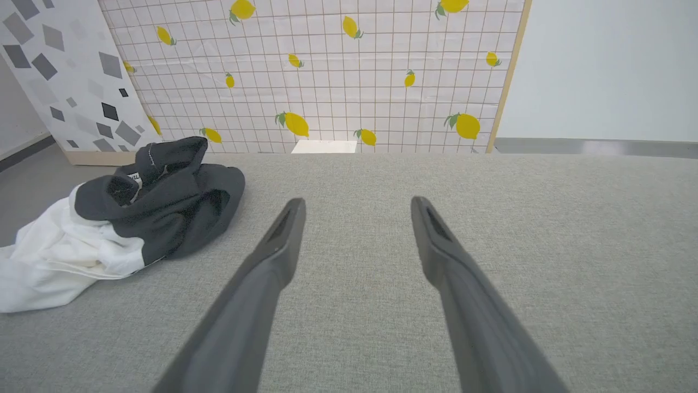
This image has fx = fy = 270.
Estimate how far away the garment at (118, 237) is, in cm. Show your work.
True span ≈ 10.3 cm
Opposite edges: (95, 178), (133, 273)
Span in pixels = √((133 − 95)² + (273 − 178)²) = 102 px
Depth = focal length × true span / span in pixels = 270 × 10.3 / 102 = 27.3 cm
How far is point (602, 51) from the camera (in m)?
0.83
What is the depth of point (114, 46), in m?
0.83
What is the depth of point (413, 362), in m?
0.19
